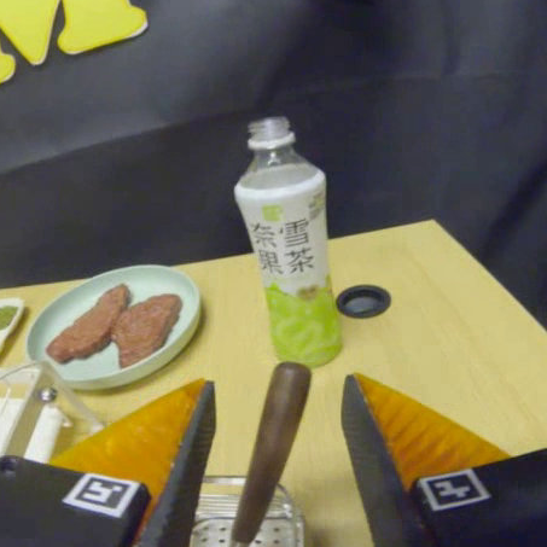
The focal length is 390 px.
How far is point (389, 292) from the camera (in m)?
0.366
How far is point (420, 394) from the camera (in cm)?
24.4
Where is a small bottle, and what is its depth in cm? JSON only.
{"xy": [280, 191], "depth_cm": 22.2}
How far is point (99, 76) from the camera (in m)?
0.476
